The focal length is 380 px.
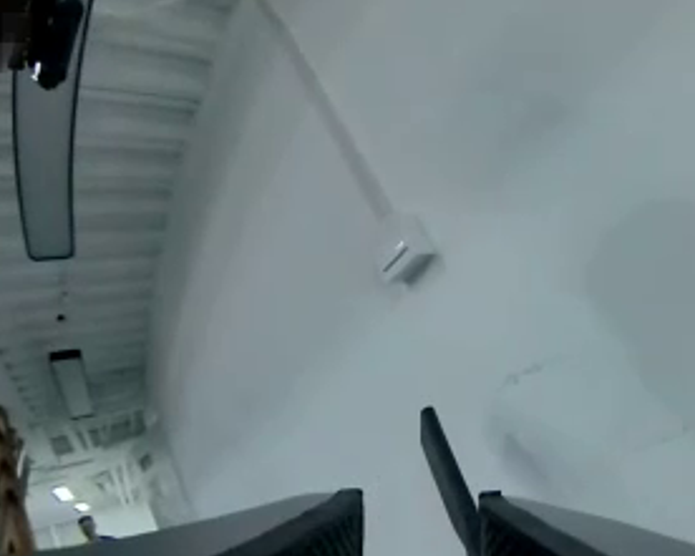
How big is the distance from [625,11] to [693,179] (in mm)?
228

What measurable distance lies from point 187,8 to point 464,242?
1.415m

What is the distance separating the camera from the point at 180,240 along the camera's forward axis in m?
1.877

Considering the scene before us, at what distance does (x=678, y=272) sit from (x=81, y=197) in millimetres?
2215

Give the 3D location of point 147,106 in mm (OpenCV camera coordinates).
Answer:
(-864, -718, 1514)

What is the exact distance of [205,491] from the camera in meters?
2.148

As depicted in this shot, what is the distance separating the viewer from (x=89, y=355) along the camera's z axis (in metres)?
2.912

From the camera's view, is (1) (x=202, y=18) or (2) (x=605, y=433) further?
(1) (x=202, y=18)

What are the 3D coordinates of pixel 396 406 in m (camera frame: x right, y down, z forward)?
(0.088, 0.242, 0.689)

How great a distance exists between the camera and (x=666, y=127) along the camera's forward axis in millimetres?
313

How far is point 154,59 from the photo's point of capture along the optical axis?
4.459ft

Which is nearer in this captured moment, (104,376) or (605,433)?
(605,433)

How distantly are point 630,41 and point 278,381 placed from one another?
1.091 metres

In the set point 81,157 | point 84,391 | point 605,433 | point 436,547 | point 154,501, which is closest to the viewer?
point 605,433

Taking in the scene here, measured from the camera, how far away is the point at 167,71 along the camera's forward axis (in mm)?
1425

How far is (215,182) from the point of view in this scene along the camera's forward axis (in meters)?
1.410

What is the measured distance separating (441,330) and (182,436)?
2.392m

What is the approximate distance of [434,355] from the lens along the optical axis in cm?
60.6

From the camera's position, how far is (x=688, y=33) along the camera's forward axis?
0.277 meters

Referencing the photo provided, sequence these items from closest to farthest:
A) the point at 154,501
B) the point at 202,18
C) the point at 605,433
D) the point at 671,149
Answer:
the point at 671,149, the point at 605,433, the point at 202,18, the point at 154,501

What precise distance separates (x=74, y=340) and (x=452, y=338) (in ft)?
10.089

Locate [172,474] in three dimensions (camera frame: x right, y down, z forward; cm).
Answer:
(-152.0, 161.0, 293.8)

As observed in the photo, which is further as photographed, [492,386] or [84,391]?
[84,391]
